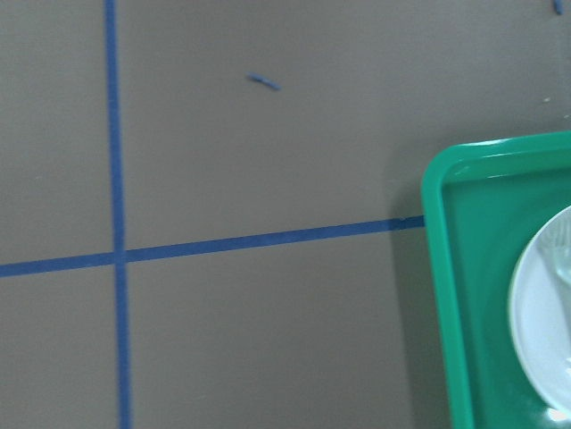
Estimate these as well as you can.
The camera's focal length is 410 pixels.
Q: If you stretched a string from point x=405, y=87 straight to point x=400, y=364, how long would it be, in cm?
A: 23.4 centimeters
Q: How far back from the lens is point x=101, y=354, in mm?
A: 326 millimeters
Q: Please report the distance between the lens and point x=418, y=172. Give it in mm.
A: 354 millimeters
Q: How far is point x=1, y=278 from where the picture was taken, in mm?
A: 330 millimeters
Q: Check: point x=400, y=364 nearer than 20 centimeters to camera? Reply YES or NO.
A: NO
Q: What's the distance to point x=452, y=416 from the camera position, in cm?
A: 30.2 centimeters
